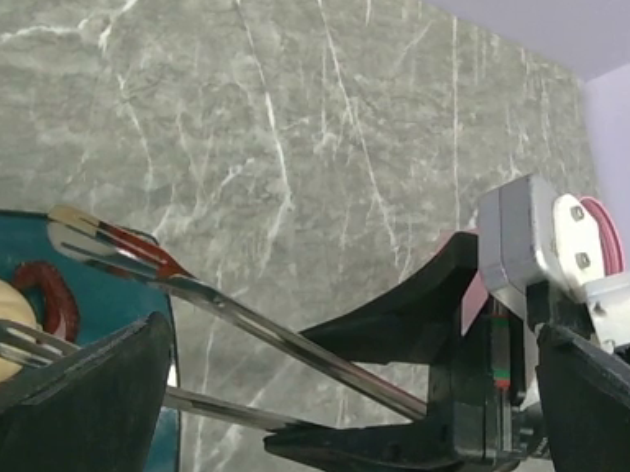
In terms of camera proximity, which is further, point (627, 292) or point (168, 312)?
point (168, 312)

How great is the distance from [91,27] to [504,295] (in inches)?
14.71

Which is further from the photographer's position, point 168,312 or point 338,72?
point 338,72

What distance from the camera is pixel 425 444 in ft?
0.801

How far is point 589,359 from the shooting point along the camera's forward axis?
0.112 metres

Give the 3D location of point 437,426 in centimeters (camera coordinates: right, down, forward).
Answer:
(4.7, 7.4, 24.2)

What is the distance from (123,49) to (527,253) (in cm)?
37.1

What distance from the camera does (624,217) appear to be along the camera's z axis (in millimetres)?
994

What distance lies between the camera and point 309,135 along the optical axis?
0.580 meters

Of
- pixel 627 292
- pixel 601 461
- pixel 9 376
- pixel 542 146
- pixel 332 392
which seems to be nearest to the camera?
pixel 601 461

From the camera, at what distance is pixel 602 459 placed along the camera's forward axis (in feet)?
0.331

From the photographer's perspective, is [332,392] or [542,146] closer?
[332,392]

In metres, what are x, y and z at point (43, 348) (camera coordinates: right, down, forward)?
(-0.136, 0.057, 0.335)

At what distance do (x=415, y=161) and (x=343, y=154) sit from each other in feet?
0.349

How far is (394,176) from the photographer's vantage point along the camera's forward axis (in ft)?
2.118

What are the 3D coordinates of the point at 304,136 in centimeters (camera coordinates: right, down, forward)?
(-0.8, -8.7, 57.5)

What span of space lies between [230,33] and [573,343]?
0.479 m

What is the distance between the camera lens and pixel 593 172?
0.969m

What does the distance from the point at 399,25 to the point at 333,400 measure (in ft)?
1.374

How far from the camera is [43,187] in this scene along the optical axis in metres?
0.417

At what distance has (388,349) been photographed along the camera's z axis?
32.1cm

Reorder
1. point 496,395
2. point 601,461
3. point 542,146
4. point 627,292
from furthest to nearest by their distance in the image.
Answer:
point 542,146 → point 496,395 → point 627,292 → point 601,461

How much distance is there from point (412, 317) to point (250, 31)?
1.160 ft
